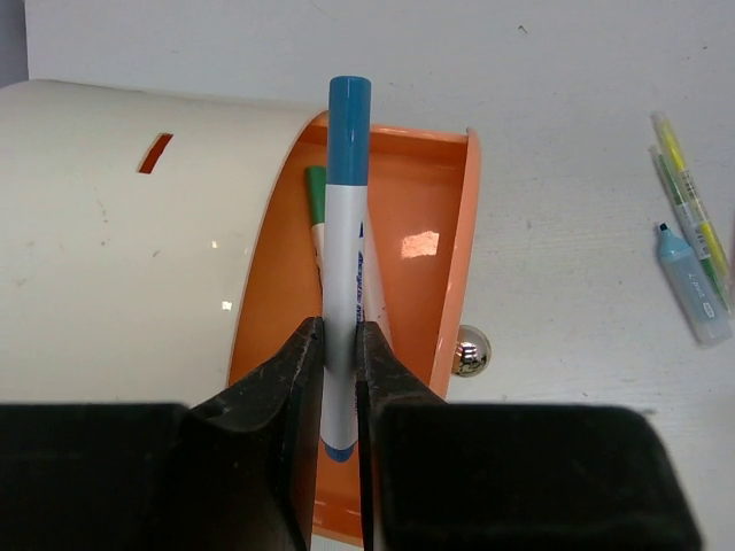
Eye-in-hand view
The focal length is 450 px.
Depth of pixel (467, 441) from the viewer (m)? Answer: 0.032
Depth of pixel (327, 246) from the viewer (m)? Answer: 0.144
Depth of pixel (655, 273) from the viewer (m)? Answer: 0.374
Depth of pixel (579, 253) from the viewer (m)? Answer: 0.385
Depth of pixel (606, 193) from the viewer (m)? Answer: 0.384
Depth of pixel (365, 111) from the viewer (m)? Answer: 0.135
